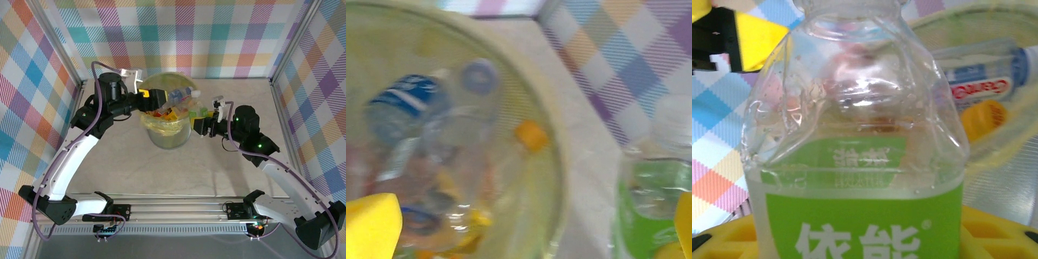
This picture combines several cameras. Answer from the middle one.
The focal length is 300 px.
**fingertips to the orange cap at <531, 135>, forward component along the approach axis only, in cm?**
About 15.3 cm along the axis.

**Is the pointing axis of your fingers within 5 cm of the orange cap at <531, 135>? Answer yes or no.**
no

